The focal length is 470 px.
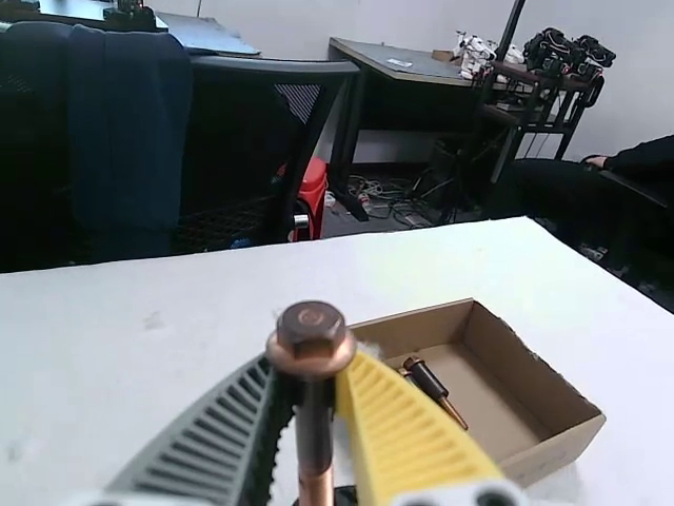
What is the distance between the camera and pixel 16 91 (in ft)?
1.492

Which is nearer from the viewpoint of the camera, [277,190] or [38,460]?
[38,460]

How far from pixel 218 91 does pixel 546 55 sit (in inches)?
62.83

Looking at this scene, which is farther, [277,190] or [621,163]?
[621,163]

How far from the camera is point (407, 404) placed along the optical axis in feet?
0.313

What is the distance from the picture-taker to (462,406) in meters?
0.393

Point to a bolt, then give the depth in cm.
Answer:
(308, 343), 10.6 cm

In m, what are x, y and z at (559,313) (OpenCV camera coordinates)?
(0.248, 0.066, 0.532)

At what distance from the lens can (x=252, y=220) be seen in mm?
799

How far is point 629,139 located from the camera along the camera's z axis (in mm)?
2017

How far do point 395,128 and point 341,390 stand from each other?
204.0cm

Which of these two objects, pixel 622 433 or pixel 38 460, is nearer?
pixel 38 460

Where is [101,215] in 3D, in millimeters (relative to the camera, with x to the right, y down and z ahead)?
(-241, -40, 488)

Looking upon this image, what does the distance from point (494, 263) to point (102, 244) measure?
1.506 feet

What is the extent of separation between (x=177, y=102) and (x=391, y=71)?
4.378 feet

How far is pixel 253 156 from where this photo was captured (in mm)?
671

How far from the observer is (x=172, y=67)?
46.5 cm

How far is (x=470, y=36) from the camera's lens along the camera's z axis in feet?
6.999
